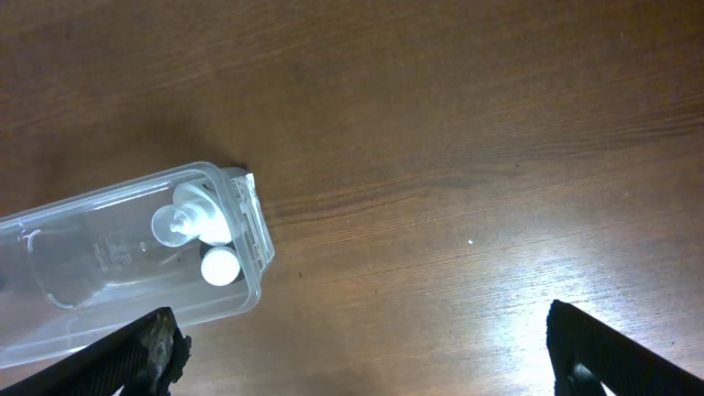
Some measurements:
Relative to my fingers, the container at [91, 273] is on my left.
Counting only the direction the gripper points, the container is ahead of the jaw tips by 27 cm.
